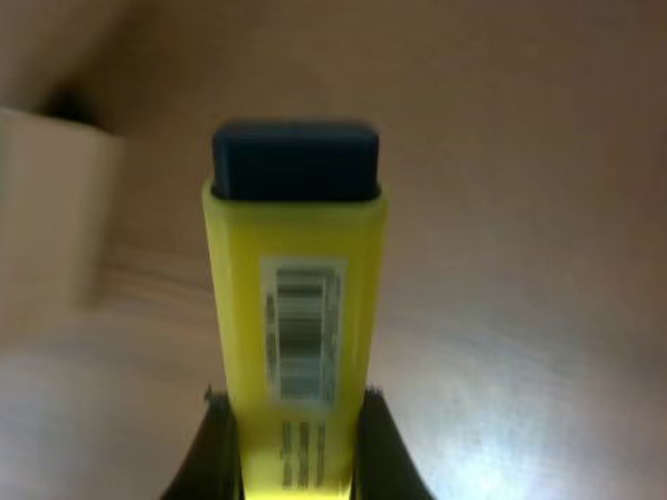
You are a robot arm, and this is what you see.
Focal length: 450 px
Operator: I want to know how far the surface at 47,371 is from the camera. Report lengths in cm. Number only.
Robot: 32.8
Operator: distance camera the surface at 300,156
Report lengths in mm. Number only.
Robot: 61
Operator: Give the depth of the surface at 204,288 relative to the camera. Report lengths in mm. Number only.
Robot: 315
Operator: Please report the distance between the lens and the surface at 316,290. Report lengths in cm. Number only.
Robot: 6.8
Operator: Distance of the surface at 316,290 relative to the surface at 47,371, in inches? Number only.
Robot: 13.7
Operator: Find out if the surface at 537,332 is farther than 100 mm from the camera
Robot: Yes.
